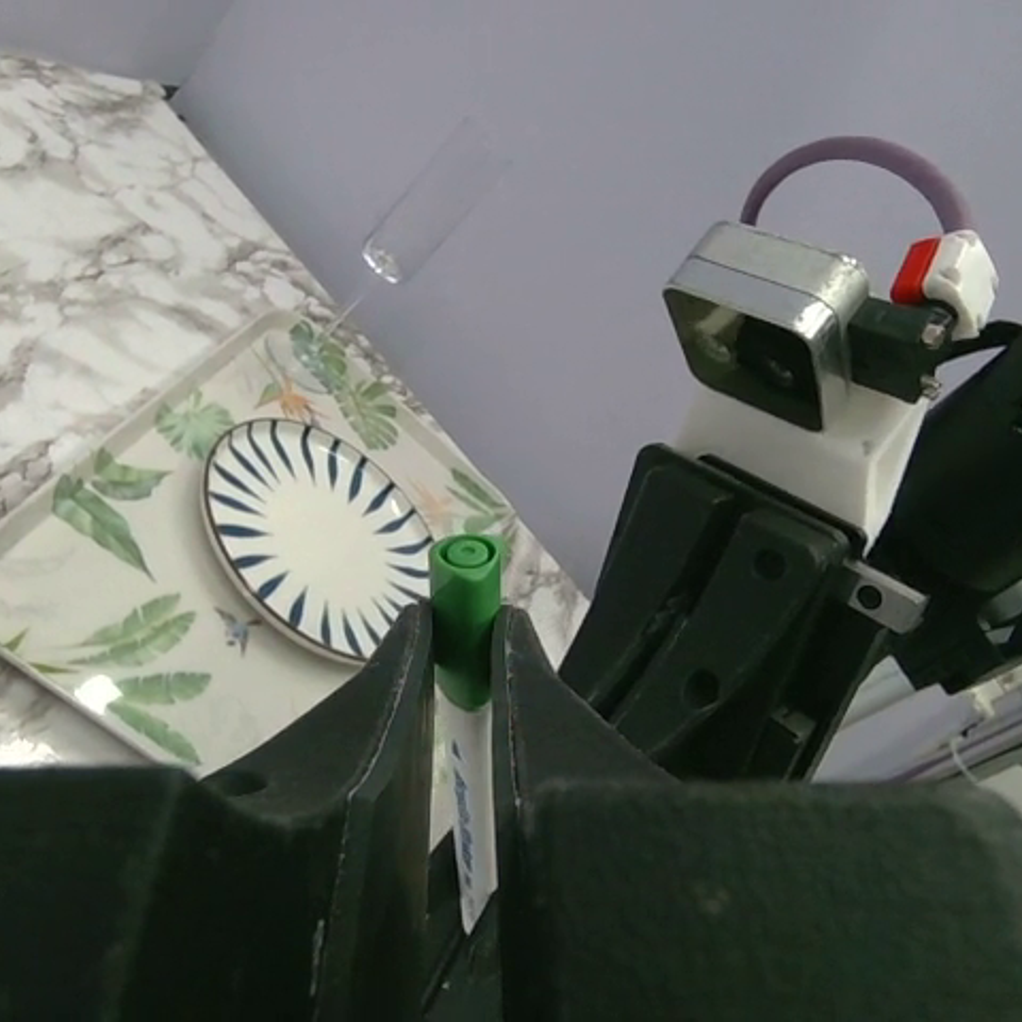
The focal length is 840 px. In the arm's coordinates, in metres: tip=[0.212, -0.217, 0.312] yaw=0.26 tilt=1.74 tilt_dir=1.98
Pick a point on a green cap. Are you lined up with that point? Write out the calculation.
Green cap: at (467, 563)
Going straight down, the gripper lands: left of the picture
Gap right in the picture ≈ -0.011 m (measured in the arm's xy plane; from this camera angle, the point appears right of the landing spot)
Gap up in the picture ≈ -0.004 m
Picture right, in the arm's axes = (cos(yaw), sin(yaw)) = (cos(0.26), sin(0.26)) = (0.966, 0.257)
Picture up, in the arm's axes = (-sin(yaw), cos(yaw)) = (-0.257, 0.966)
Move = gap right * picture right + gap up * picture up = -0.011 * (0.966, 0.257) + (-0.004) * (-0.257, 0.966) = (-0.010, -0.007) m
Target = tip + move = (0.212, -0.217) + (-0.010, -0.007) = (0.202, -0.224) m
Length of the move = sqrt((-0.010)^2 + (-0.007)^2) = 0.012 m
Lined up (within 0.02 m)? 0.012 < 0.02, so yes
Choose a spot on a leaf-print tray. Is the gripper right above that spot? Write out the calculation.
Leaf-print tray: at (99, 586)
Going straight down, the gripper lands: left of the picture
Gap right in the picture ≈ -0.028 m (measured in the arm's xy plane; from this camera angle, the point appears right of the landing spot)
Gap up in the picture ≈ 0.227 m
Picture right, in the arm's axes = (cos(yaw), sin(yaw)) = (cos(0.26), sin(0.26)) = (0.966, 0.257)
Picture up, in the arm's axes = (-sin(yaw), cos(yaw)) = (-0.257, 0.966)
Move = gap right * picture right + gap up * picture up = -0.028 * (0.966, 0.257) + 0.227 * (-0.257, 0.966) = (-0.085, 0.212) m
Target = tip + move = (0.212, -0.217) + (-0.085, 0.212) = (0.127, -0.005) m
Length of the move = sqrt((-0.085)^2 + 0.212^2) = 0.228 m
Lined up (within 0.02 m)? 0.228 >= 0.02, so no
